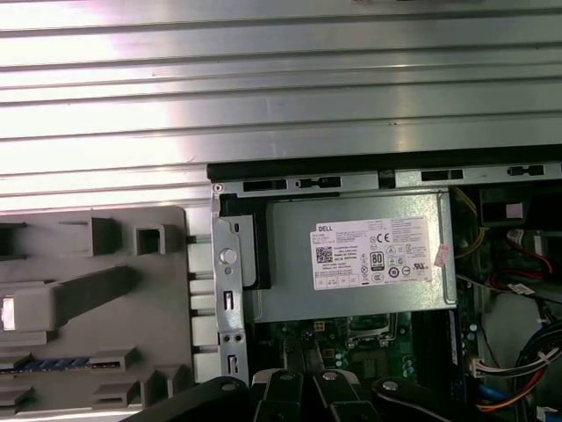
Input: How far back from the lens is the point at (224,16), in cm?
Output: 39 centimetres.
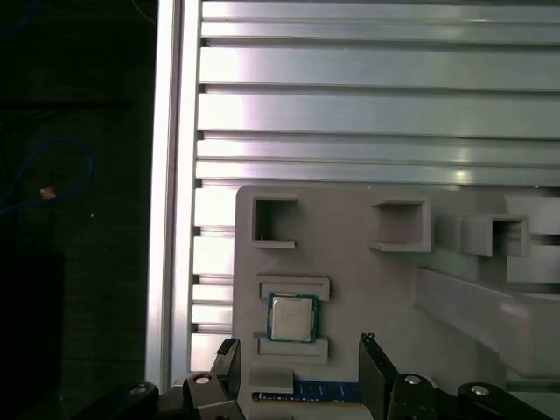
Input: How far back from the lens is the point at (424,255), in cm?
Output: 28 centimetres.
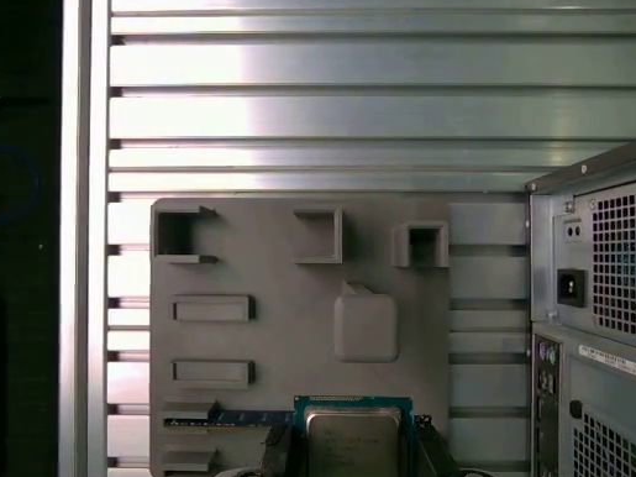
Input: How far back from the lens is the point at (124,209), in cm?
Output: 37 centimetres.
